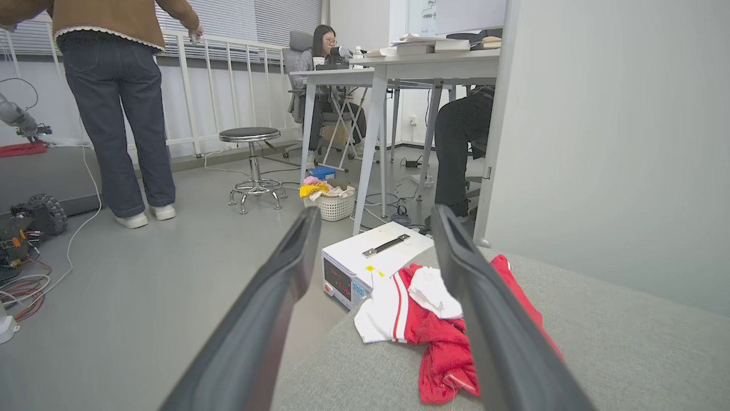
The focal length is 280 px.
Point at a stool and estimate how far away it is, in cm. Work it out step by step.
Location: (259, 186)
Edges: (248, 127), (257, 195)
Span in the image = √((257 − 248)² + (195 − 127)²) = 69 px
Physical span ≈ 41.5 cm
Depth = focal length × physical span / span in the image = 280 × 41.5 / 69 = 168.4 cm
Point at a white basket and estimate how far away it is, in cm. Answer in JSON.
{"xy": [335, 207], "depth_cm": 144.5}
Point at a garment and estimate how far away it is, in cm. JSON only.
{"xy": [112, 72], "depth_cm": 110.6}
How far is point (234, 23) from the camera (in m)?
2.531
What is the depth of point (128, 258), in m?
1.213
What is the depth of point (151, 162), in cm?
137.5
